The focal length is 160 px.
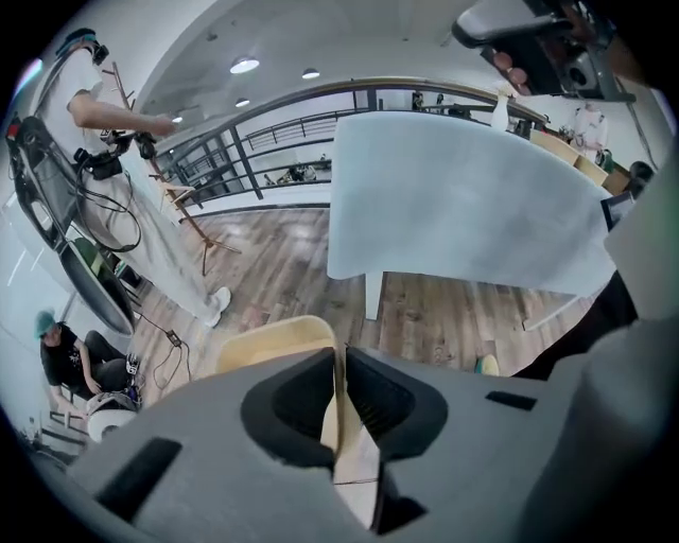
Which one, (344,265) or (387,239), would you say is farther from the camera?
(344,265)

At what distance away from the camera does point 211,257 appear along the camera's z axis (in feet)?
4.14

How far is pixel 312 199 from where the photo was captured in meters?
1.45

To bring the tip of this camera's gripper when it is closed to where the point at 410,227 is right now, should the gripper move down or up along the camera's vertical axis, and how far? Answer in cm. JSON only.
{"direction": "up", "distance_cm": 12.6}

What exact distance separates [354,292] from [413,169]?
703mm

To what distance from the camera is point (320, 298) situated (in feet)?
2.77

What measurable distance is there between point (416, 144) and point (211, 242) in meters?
1.48

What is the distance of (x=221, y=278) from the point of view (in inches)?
41.87

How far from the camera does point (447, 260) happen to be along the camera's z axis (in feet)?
0.95

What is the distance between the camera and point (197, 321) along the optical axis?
0.85 meters

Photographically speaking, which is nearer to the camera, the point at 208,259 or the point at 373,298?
the point at 373,298

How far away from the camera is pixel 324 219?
4.313 feet

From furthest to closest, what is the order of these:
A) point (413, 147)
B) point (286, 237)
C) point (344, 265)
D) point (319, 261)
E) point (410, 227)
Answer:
point (286, 237) → point (319, 261) → point (344, 265) → point (410, 227) → point (413, 147)

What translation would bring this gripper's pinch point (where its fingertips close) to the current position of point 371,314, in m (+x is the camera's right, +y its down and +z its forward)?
(0.133, 0.141, 0.571)

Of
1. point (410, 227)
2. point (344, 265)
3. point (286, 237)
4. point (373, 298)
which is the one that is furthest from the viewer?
point (286, 237)

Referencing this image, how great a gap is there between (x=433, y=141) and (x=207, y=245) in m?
1.51

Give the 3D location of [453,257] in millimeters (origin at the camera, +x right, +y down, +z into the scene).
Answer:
(226, -25, 279)

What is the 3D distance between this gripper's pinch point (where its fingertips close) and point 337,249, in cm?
23.0

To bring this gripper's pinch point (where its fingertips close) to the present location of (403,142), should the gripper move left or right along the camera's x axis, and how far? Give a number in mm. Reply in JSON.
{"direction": "right", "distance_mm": 72}

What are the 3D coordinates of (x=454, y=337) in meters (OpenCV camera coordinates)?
(0.518, 0.306, 0.602)

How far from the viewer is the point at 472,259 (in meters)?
0.27

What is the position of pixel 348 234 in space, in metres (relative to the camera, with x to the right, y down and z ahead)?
(0.016, -0.064, 0.289)

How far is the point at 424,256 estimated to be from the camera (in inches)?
11.62

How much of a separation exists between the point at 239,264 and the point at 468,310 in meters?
1.50

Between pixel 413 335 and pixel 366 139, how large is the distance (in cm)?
72.6

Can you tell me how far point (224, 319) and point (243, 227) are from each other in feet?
3.32

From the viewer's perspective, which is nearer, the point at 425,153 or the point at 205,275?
the point at 425,153
